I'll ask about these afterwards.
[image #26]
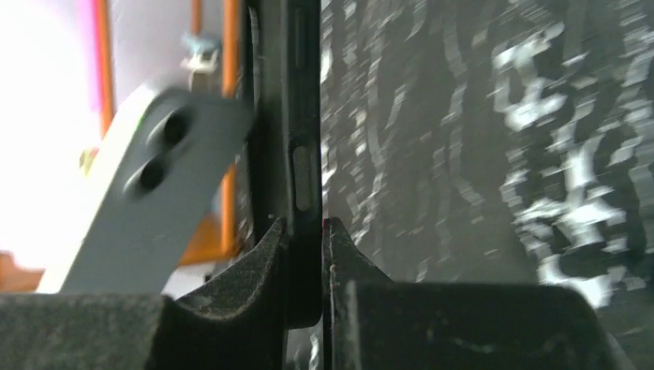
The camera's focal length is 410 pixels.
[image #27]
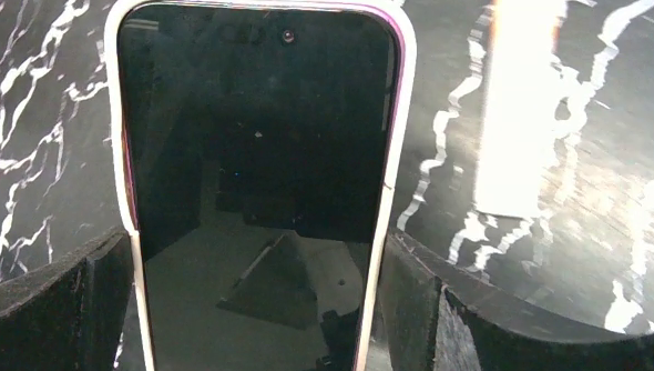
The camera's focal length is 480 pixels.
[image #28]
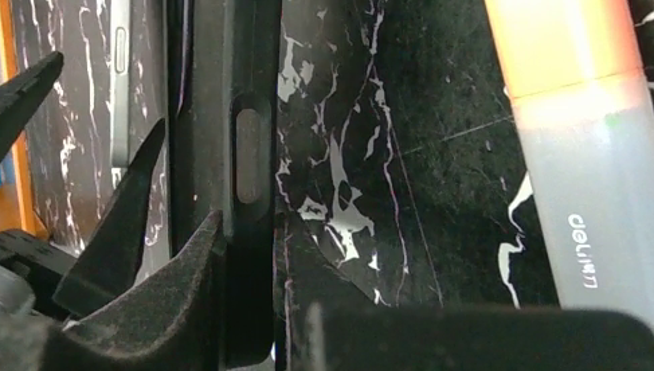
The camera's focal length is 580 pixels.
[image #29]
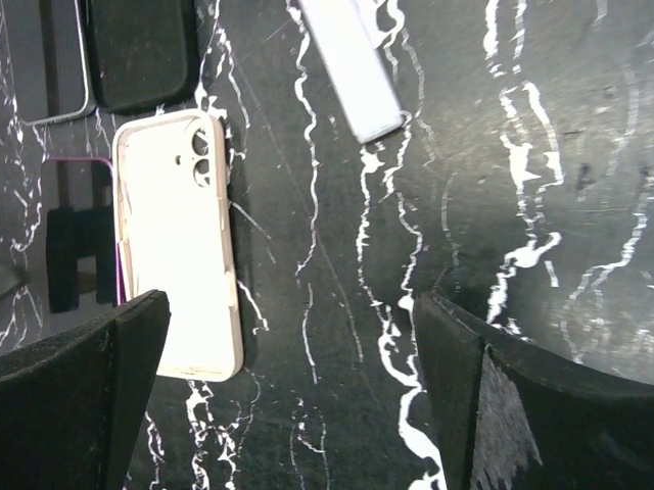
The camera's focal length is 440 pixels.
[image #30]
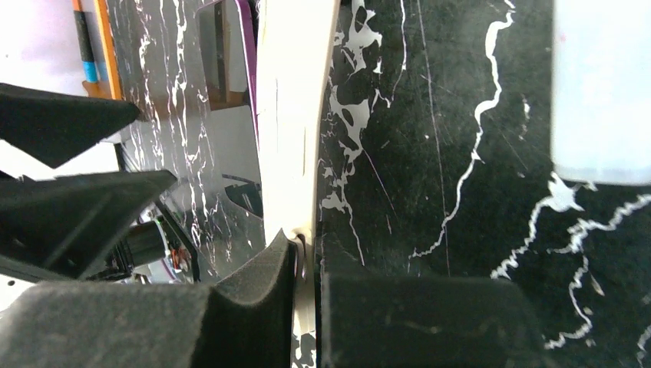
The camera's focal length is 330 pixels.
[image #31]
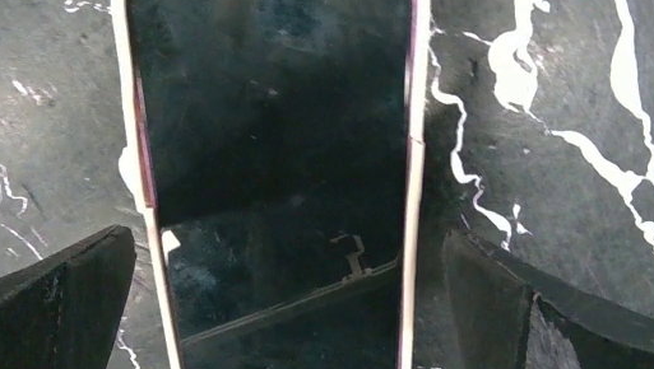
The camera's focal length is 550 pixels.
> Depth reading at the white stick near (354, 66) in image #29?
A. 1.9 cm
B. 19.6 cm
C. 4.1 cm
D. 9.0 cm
B
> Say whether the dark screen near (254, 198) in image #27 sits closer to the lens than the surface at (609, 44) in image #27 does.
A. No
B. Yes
B
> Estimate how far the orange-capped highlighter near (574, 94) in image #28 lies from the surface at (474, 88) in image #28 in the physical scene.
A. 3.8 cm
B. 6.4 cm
A
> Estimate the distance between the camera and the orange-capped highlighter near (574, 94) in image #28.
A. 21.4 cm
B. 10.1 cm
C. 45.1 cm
B
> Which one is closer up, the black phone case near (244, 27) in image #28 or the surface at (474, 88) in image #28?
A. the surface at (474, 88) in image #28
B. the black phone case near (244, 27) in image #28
B
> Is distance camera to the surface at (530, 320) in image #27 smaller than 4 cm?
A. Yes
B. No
B
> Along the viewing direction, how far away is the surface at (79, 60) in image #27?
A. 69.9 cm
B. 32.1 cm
B
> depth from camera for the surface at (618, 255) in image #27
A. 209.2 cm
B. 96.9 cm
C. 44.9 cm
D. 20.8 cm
D
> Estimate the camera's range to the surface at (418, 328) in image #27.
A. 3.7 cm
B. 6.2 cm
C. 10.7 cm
C
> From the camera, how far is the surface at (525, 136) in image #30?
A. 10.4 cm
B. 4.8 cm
A
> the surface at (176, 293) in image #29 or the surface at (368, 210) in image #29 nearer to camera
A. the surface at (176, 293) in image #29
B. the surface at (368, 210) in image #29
B
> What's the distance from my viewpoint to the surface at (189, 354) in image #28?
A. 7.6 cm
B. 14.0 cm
A
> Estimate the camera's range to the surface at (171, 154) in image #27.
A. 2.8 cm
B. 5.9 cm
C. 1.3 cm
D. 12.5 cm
D
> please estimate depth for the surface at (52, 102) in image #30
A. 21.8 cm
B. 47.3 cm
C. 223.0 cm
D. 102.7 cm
A
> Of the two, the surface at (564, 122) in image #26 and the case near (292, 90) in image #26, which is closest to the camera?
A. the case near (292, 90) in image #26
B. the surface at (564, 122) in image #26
A
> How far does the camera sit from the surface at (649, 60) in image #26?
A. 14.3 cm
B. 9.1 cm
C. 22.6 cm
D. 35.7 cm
A
